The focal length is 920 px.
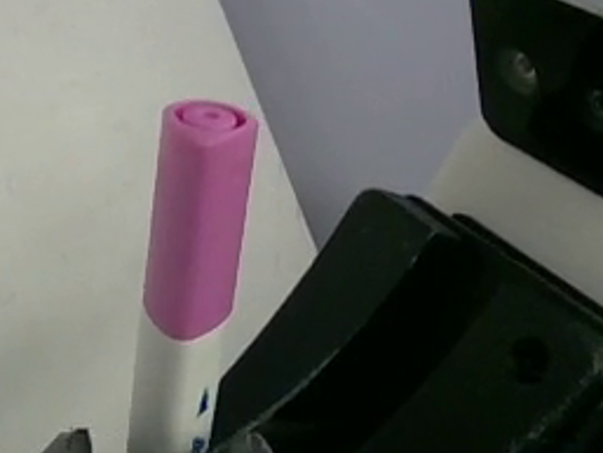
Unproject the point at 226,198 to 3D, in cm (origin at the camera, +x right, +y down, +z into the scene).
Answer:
(-1.0, -0.3, 11.4)

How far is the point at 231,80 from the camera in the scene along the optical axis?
65.2 cm

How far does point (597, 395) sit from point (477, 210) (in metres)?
0.054

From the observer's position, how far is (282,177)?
691 millimetres

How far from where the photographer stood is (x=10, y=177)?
1.312 feet

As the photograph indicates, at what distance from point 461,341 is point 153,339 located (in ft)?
0.205

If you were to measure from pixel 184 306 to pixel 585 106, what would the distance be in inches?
3.37

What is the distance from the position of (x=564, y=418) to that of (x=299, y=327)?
0.171 feet

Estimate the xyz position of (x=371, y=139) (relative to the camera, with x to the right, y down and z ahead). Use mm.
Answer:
(53, -66, 725)

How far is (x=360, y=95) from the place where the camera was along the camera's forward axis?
71.6 centimetres

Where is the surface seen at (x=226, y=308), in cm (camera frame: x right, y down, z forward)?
(-1.0, 1.1, 12.4)

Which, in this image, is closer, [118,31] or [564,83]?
[564,83]

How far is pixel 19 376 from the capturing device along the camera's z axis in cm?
36.9

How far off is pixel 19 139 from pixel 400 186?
1.236 feet

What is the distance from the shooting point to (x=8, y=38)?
1.404 feet

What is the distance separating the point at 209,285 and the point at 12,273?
28.6 cm

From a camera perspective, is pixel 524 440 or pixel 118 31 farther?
pixel 118 31

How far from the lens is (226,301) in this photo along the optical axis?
0.406 ft

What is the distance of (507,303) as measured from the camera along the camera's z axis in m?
0.163

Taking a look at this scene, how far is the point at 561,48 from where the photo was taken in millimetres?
163
